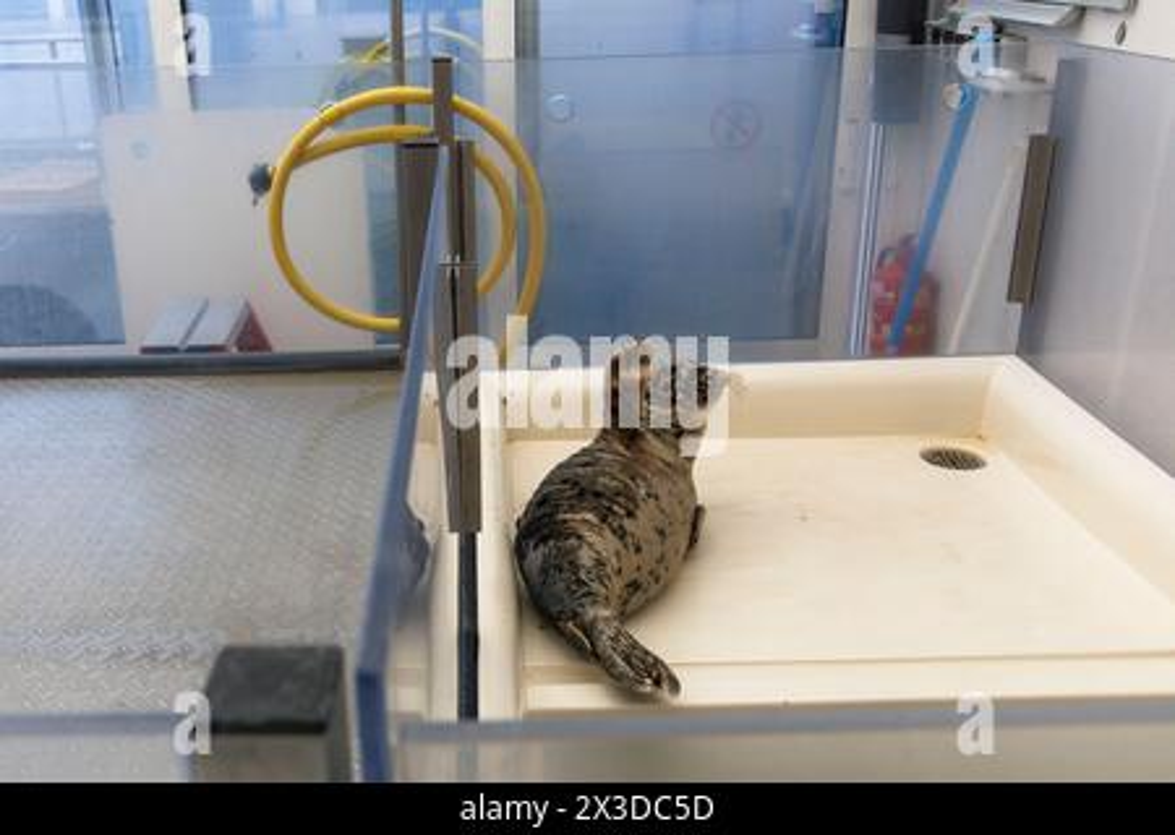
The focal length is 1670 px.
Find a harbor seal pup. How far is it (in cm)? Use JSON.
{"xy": [620, 515], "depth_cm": 250.8}
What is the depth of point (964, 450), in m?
3.099
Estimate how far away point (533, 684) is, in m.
2.272
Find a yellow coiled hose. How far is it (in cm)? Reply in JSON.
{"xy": [398, 134], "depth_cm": 316.9}
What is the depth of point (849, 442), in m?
3.143
